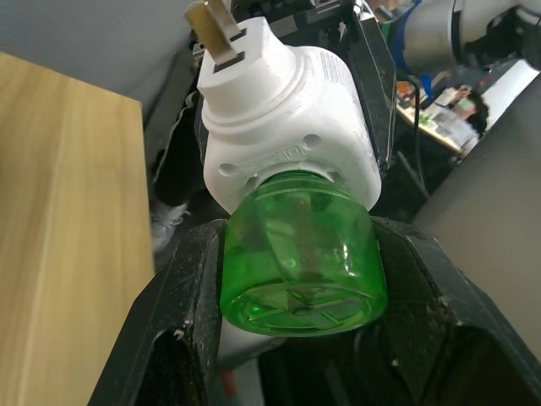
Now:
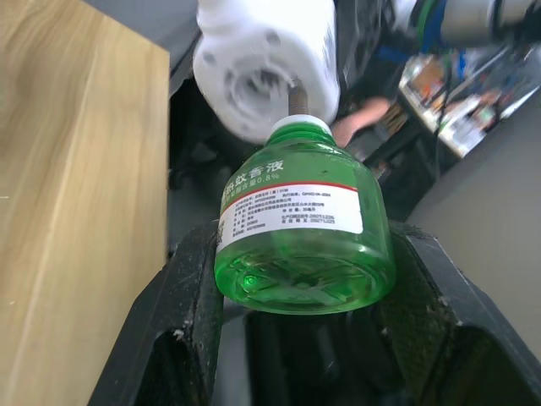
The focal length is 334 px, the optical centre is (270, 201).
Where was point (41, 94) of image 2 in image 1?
[12, 173]
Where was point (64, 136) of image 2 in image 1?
[40, 213]
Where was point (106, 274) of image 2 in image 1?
[97, 352]
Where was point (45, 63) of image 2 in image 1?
[13, 139]
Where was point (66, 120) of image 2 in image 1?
[40, 195]
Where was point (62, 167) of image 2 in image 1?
[41, 245]
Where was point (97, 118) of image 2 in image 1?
[72, 186]
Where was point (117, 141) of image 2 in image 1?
[96, 206]
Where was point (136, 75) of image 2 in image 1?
[108, 133]
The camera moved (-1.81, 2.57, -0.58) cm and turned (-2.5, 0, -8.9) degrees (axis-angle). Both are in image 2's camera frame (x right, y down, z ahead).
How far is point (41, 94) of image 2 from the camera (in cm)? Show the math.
Same point in image 1: (12, 173)
Lens distortion: too large to triangulate
Depth ≈ 32.5 cm
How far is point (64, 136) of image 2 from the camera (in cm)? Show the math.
Same point in image 1: (40, 213)
Lens distortion: small
Corrected for the turn = (40, 213) rotated by (2.5, 0, 8.9) degrees = (42, 163)
Disparity in y = 163 - 136 = 27 px
Pixels from centre = 163 - 201 = -38 px
Depth = (focal length · move down - pixels from centre · move ahead) / disparity = (334 · 2.57 - (-38) · (-0.58)) / 27 = (858.38 - 22.04) / 27 = 836.34 / 27 = 31.0 cm
